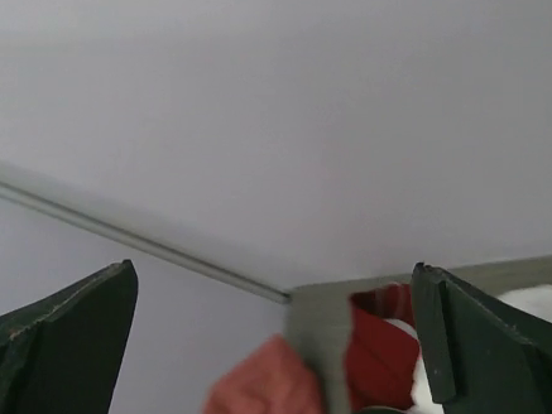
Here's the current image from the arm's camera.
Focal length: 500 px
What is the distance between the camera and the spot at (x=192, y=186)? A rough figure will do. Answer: Approx. 592mm.
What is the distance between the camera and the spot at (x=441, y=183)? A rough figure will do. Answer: Approx. 424mm.
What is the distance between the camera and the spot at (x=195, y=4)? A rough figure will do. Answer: Approx. 304mm.
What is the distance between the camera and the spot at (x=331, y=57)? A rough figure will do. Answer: Approx. 312mm.
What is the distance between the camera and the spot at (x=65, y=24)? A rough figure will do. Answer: Approx. 361mm.
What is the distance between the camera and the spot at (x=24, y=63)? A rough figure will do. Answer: Approx. 431mm.
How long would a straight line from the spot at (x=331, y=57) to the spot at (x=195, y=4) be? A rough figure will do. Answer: Approx. 90mm.
